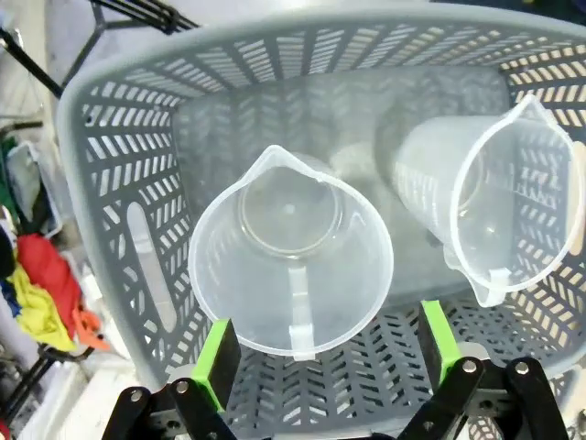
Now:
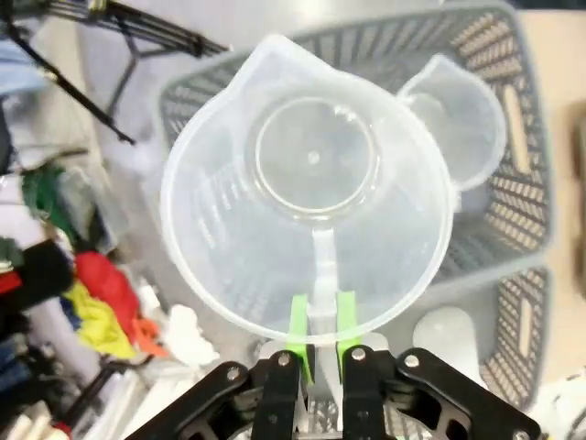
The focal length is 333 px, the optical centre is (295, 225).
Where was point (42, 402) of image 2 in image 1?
out of view
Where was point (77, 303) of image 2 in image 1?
[16, 289]
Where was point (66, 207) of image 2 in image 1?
[12, 184]
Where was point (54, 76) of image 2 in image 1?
[6, 44]
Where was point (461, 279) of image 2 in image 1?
hidden
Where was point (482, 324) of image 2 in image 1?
hidden
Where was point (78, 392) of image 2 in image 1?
[18, 375]
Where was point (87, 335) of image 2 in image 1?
[26, 323]
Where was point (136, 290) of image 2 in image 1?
[79, 279]
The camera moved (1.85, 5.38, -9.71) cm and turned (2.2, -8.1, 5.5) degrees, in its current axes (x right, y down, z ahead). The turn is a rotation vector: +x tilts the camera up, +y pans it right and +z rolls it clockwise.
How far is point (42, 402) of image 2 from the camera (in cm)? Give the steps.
Match in image 1: out of view, so can't triangulate
Depth ≈ 84.3 cm
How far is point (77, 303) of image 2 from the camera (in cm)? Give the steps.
Match in image 1: (16, 289)
Lens distortion: too large to triangulate
Depth ≈ 120.9 cm
